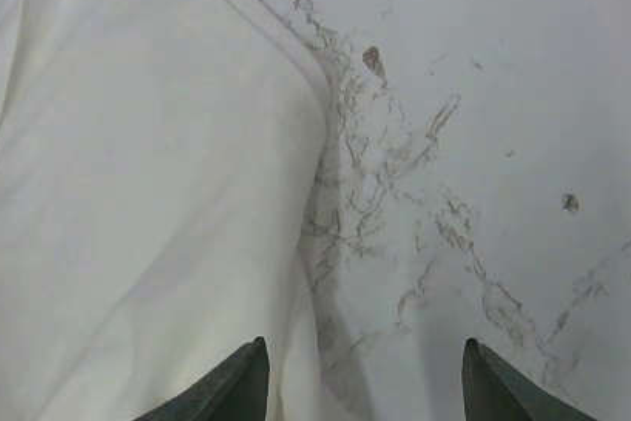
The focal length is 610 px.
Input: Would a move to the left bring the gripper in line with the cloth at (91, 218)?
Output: yes
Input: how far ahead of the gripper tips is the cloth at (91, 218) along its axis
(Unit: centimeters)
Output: Roughly 11.8 centimeters.
